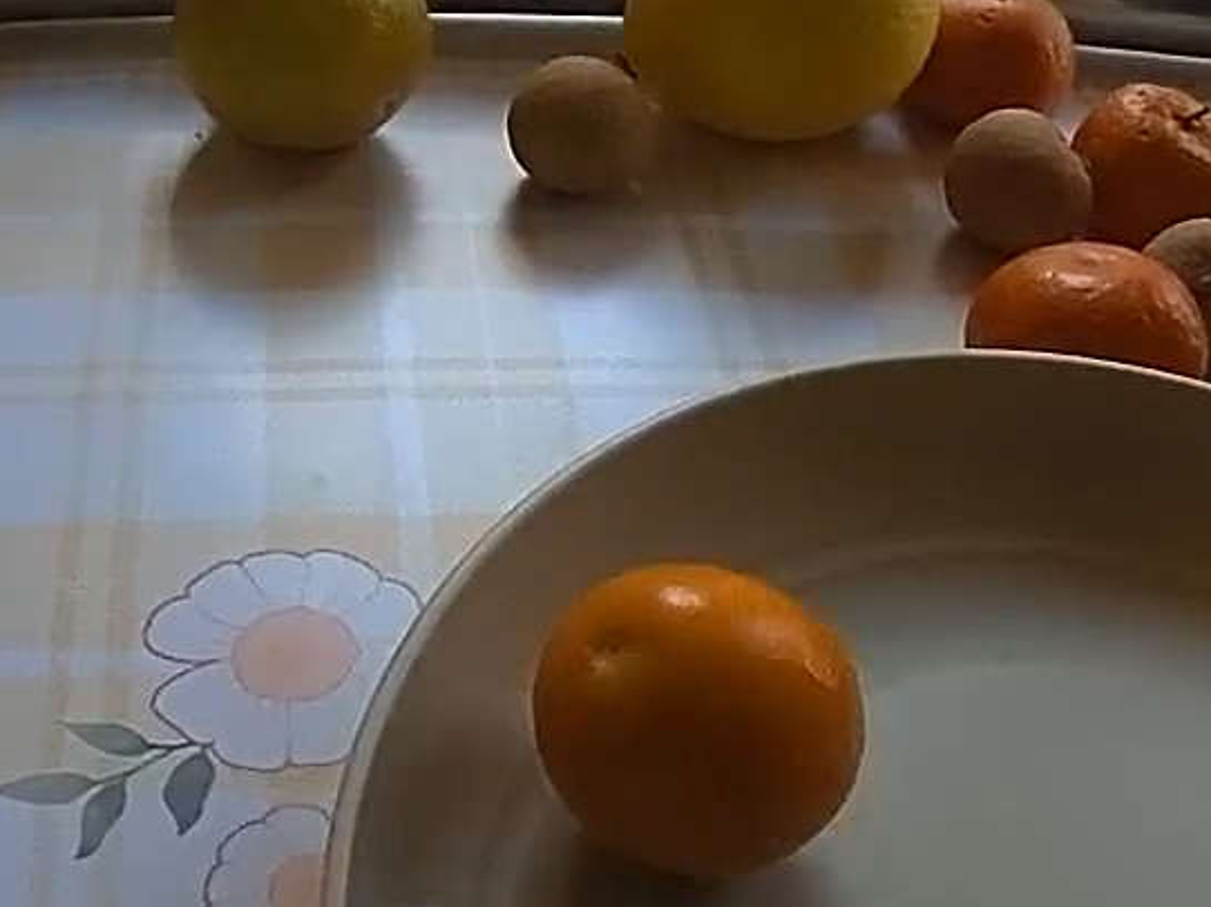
1. gripper aperture needed for the small orange located at <689, 700> in inches? Digits only.
1.4
2. Camera distance of the greenish-yellow fruit located at <304, 23> in inches? Digits only.
11.2
3. Report the depth value at the small orange located at <689, 700>. [inches] Digits only.
6.9
